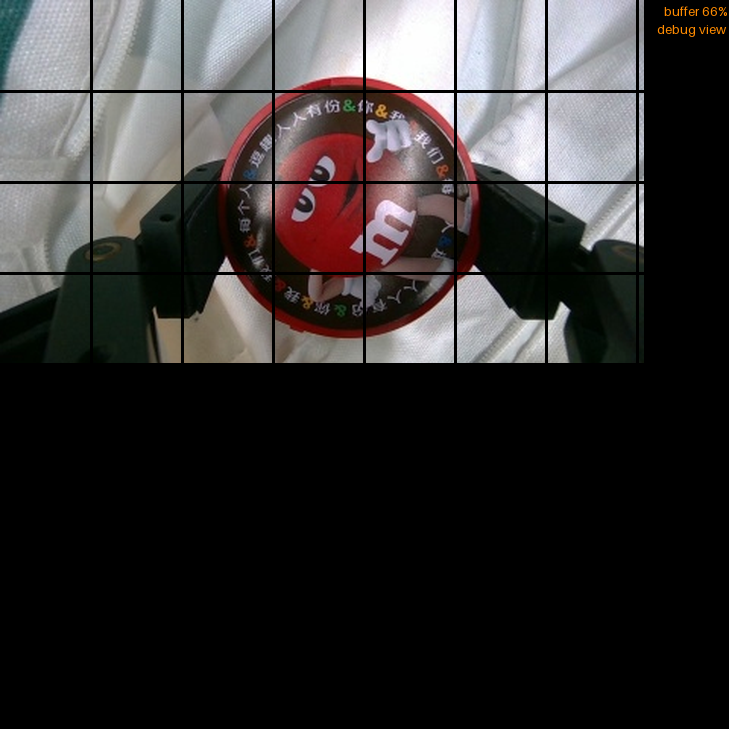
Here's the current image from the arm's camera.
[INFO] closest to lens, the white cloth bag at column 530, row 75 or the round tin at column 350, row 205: round tin
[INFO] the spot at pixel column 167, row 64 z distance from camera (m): 0.111
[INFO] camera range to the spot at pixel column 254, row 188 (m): 0.075
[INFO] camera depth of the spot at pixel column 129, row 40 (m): 0.090
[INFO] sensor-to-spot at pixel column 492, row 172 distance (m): 0.085
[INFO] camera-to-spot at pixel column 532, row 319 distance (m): 0.070
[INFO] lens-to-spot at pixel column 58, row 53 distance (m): 0.075
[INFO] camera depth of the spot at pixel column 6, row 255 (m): 0.080
